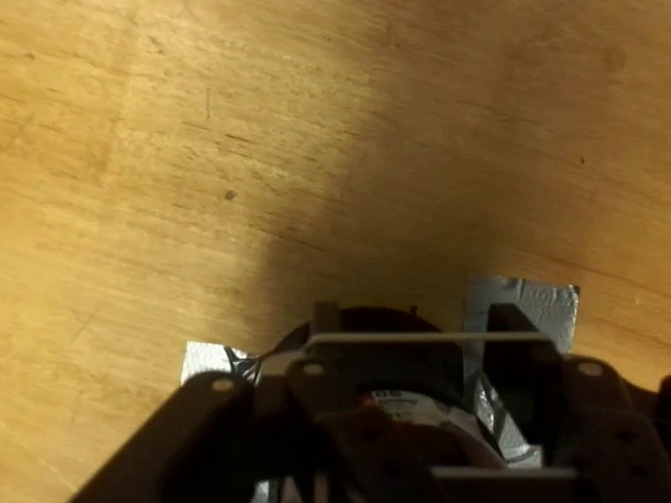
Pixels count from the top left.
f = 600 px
Give me the depth of the point at x=571, y=279.

Estimated at 10.3 inches.

Camera distance of the point at x=38, y=355?

9.9 inches, roughly.

closest to cam between the point at x=448, y=28 and the point at x=173, y=448?

That would be the point at x=173, y=448.

What distance separates the point at x=416, y=64 from the camera?

Close to 9.9 inches.

At what distance from the camera does the point at x=412, y=223 appear?

10.1 inches.

